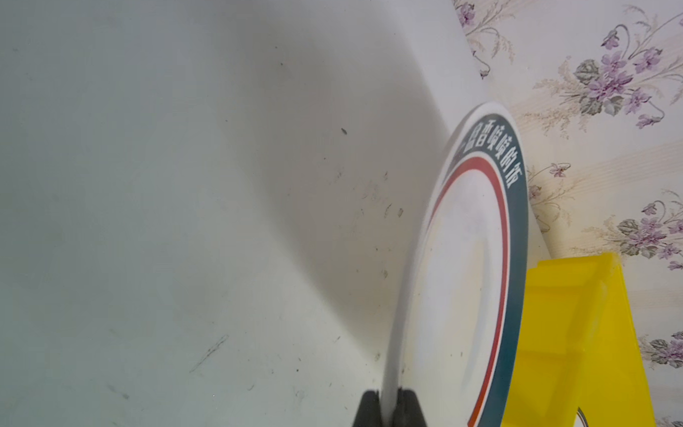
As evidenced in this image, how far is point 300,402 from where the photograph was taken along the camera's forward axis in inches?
7.51

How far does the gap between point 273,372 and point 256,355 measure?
0.014 m

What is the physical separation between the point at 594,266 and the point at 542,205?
0.155 meters

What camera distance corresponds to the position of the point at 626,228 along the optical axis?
0.409m

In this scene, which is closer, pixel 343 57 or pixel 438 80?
pixel 343 57

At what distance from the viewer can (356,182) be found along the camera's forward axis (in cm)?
23.5

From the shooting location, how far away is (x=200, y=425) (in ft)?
0.530

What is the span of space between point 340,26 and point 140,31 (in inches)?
5.02

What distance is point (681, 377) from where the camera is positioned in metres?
0.488

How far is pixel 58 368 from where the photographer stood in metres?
0.137

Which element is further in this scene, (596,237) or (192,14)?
(596,237)

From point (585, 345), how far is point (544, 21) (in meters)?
0.311

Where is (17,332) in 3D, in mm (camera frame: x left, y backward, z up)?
(109, -133, -38)

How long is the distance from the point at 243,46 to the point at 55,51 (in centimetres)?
7.9

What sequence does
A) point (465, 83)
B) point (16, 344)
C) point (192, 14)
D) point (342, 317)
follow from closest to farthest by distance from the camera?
point (16, 344) < point (192, 14) < point (342, 317) < point (465, 83)

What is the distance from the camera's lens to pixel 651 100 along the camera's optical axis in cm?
32.6

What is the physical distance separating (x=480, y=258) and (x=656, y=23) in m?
0.329

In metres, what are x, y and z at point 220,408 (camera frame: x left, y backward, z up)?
(0.055, -0.167, -0.085)

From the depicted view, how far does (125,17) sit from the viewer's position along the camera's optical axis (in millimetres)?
164

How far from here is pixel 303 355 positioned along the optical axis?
195 millimetres

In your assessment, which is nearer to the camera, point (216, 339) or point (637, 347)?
point (216, 339)

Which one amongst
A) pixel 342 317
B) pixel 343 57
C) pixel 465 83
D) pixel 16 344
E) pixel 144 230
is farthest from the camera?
pixel 465 83

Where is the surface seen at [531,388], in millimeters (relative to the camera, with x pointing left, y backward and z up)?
(-135, -221, -116)
